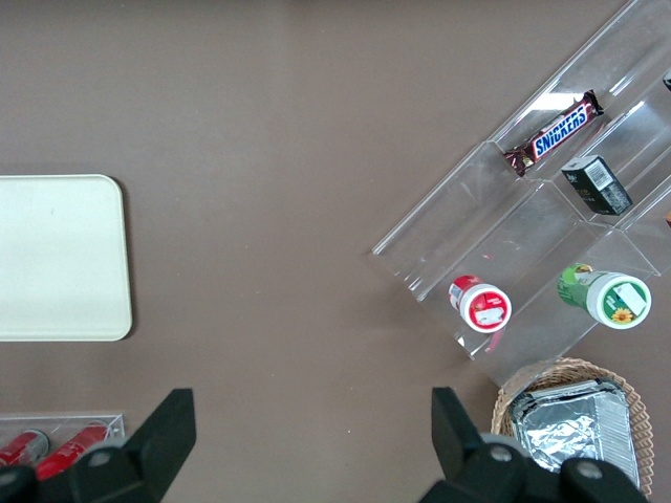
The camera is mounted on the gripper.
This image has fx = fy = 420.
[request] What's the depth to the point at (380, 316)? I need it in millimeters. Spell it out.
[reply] six hundred thirty-two millimetres
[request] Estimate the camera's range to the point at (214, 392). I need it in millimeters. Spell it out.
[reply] six hundred sixty-one millimetres
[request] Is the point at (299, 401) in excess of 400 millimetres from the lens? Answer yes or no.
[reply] yes
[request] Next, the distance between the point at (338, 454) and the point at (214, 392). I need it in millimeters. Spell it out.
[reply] two hundred twenty-one millimetres
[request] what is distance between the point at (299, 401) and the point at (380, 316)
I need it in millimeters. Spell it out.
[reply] one hundred eighty-eight millimetres
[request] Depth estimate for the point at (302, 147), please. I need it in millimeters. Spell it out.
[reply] six hundred two millimetres
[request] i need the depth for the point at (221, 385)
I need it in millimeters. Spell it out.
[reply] six hundred fifty-nine millimetres
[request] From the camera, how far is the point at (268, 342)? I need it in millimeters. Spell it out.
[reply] six hundred forty-four millimetres
